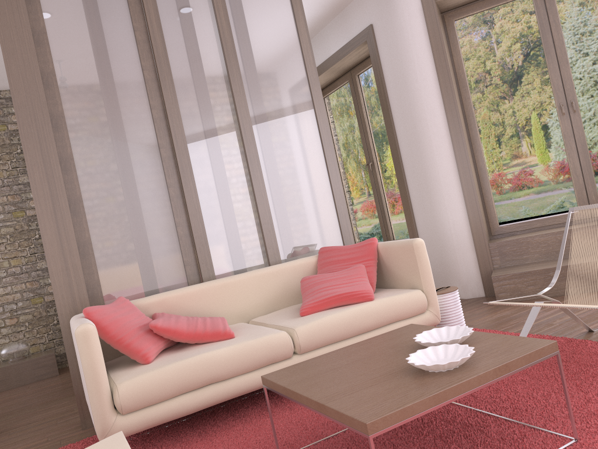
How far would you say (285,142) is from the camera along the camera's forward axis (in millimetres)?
4243

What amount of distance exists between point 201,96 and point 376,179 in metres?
2.89

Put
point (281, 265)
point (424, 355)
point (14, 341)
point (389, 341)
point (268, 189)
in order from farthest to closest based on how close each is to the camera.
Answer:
1. point (14, 341)
2. point (268, 189)
3. point (281, 265)
4. point (389, 341)
5. point (424, 355)

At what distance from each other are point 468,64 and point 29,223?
5.04 m

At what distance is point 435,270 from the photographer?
519 centimetres

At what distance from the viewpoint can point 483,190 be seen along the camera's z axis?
16.6ft

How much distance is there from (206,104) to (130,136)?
2.08 feet

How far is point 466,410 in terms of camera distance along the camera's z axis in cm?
236

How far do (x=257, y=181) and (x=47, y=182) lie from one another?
4.90 ft

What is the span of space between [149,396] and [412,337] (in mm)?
1327

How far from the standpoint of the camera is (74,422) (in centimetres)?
359

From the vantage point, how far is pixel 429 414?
2.40 metres

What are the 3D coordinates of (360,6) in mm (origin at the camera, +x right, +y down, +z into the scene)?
(644, -2300, 5462)

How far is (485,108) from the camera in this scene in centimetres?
502

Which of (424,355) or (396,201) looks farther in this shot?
(396,201)

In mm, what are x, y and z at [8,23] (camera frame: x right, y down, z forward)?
(-1919, -1329, 3421)

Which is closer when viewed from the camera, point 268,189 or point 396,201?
point 268,189

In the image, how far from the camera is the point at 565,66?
4.71m

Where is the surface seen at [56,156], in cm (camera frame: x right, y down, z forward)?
(-162, -45, 347)

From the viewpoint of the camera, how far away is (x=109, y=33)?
12.5ft

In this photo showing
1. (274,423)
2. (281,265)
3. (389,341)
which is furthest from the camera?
(281,265)

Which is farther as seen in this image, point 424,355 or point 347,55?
point 347,55

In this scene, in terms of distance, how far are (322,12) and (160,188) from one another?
3032mm
